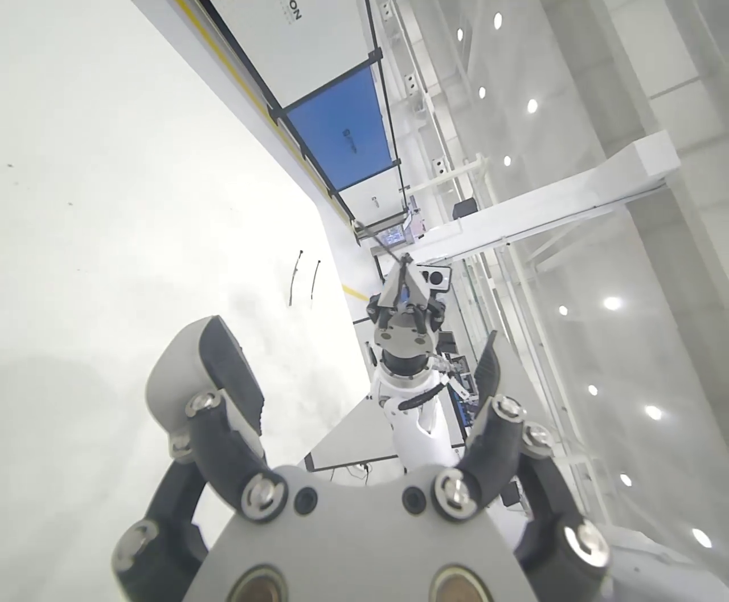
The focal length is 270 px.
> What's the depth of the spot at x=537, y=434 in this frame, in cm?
roughly 7.7 centimetres
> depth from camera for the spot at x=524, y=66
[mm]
roughly 3101 millimetres
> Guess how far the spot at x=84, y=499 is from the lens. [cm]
roughly 14.0 centimetres
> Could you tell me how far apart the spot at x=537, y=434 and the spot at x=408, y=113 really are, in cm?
roughly 547.5 centimetres
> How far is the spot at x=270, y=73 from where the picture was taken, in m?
roughly 1.828 metres
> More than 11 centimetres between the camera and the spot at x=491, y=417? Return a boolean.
false
